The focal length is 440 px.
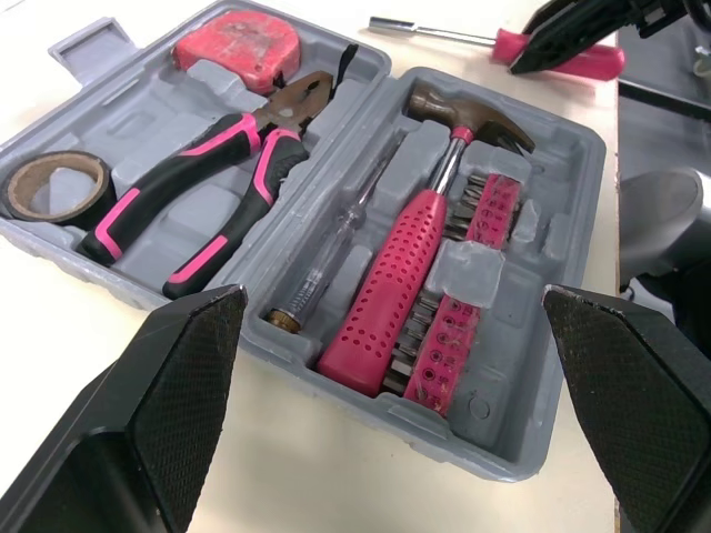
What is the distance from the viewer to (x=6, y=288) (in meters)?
0.169

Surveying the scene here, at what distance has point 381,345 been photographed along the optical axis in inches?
6.35

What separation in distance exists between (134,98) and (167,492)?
220mm

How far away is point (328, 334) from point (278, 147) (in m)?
0.096

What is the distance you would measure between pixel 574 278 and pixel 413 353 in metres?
0.082

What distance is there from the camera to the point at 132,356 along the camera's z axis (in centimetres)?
6.4

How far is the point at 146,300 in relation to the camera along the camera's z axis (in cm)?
16.0

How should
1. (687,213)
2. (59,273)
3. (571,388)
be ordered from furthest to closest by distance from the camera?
(687,213) → (59,273) → (571,388)

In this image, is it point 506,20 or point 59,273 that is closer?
point 59,273

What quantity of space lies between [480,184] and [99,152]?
7.28 inches

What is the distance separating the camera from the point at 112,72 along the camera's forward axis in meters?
0.218

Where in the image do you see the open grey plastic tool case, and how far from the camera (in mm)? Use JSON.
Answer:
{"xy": [561, 212], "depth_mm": 218}

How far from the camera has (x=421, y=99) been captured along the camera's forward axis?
0.803 ft

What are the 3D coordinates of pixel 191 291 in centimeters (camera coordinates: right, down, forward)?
(-6.3, 1.2, 16.5)

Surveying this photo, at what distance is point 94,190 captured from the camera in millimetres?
189

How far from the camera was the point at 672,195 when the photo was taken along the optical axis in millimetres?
329

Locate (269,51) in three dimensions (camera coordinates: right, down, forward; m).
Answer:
(-0.049, -0.118, 0.245)

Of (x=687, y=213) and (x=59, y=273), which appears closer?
(x=59, y=273)
